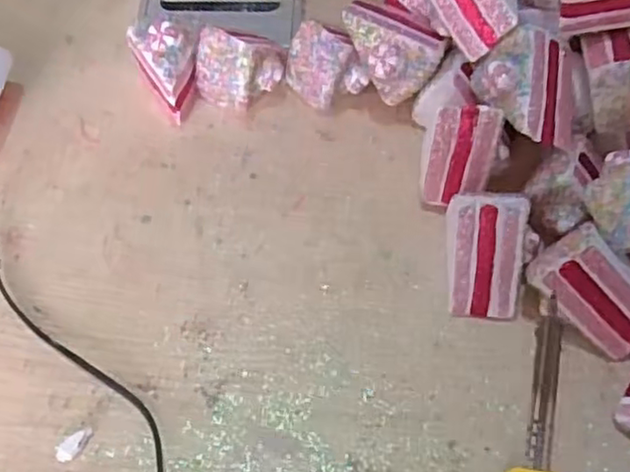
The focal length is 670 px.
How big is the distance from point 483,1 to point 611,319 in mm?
252

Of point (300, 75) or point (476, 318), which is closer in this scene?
point (476, 318)

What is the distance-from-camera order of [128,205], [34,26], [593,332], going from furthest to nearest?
[34,26] → [128,205] → [593,332]

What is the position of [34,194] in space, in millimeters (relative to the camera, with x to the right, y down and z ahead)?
(-227, -34, 546)

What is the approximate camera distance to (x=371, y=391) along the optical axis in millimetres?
471

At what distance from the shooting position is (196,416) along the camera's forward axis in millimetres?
459

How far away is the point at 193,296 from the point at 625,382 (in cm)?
31.5

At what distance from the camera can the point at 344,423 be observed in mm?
458

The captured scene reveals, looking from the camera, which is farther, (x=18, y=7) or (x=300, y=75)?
(x=18, y=7)

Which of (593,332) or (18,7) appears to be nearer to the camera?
(593,332)

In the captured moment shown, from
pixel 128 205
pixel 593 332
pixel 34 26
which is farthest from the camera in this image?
pixel 34 26

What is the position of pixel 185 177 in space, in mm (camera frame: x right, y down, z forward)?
(-108, -49, 562)

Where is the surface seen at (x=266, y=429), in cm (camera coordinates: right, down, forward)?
(-3.3, 13.0, 45.3)

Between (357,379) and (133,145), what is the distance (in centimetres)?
27.6

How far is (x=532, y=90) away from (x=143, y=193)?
0.313 m

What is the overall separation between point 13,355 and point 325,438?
0.746ft

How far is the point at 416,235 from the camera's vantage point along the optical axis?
0.540 meters

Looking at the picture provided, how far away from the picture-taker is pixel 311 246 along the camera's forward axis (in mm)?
527

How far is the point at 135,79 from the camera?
0.606 metres

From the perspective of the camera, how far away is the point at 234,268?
518mm

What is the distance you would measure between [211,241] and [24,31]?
30.3 cm

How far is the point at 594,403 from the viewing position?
0.465m

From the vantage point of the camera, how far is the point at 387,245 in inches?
21.04
